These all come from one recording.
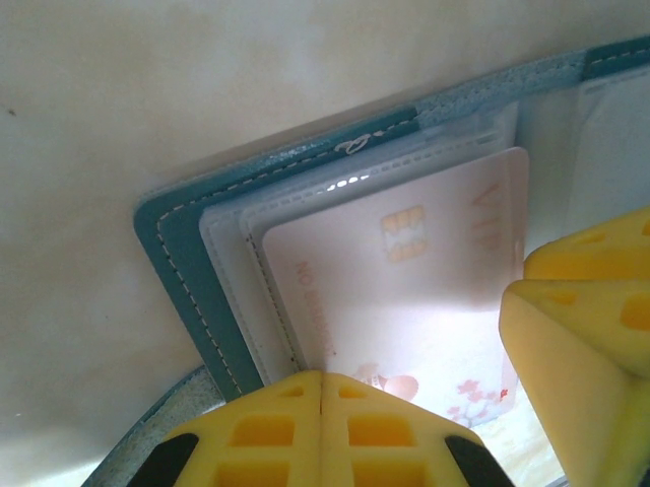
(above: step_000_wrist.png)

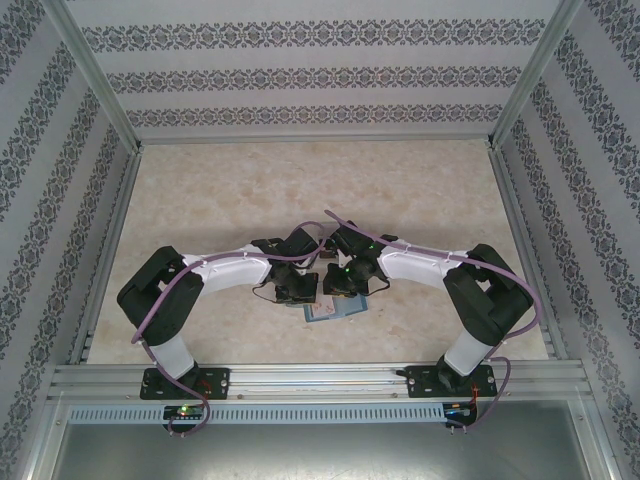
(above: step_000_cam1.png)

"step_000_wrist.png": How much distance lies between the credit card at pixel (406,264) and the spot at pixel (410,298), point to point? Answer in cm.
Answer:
1.0cm
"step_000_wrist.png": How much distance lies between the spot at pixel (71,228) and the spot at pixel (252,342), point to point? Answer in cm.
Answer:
4.1cm
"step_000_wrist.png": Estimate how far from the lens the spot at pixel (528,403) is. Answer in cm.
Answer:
16.0cm
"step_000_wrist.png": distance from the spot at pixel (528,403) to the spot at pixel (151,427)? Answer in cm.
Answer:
14.4cm
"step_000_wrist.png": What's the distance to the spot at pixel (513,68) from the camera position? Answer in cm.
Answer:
8.7cm
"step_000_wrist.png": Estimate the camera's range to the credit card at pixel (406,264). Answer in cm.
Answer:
8.7cm
